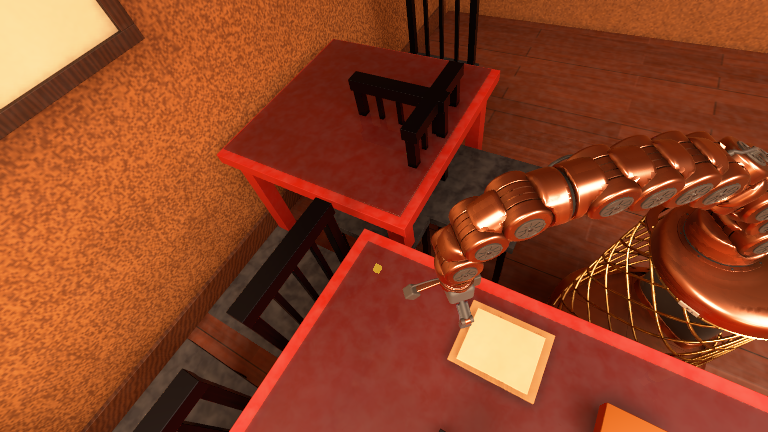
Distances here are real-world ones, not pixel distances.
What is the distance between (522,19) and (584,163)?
3.084 metres

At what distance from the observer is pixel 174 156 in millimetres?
1499

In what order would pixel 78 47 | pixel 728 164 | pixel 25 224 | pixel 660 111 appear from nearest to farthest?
1. pixel 728 164
2. pixel 78 47
3. pixel 25 224
4. pixel 660 111

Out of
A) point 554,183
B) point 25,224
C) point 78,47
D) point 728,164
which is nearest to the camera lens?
point 554,183

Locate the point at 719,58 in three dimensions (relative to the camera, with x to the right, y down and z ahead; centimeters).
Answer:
(226.0, -106.1, 247.9)

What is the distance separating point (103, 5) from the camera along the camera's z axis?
3.502 ft

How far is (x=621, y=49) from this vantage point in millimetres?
2674

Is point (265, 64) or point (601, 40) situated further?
point (601, 40)

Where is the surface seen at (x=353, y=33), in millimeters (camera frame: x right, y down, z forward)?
(-185, -1110, 2239)

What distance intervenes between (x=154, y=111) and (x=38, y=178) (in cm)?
41.7

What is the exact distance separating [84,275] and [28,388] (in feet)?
1.428

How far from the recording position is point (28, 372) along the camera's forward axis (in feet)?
4.259

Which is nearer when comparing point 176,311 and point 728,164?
point 728,164

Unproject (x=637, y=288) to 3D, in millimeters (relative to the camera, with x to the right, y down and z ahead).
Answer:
(1022, 292, 1484)

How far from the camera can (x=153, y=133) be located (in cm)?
139.4

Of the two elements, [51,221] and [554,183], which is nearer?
[554,183]

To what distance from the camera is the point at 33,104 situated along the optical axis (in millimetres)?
1008

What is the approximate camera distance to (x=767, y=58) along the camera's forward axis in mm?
2416

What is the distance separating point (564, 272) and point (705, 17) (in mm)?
2148

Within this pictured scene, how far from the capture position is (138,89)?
1.296 m

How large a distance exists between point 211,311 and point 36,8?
3.452ft

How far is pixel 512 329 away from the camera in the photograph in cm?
95.7

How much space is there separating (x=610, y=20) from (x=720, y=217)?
2.619 metres
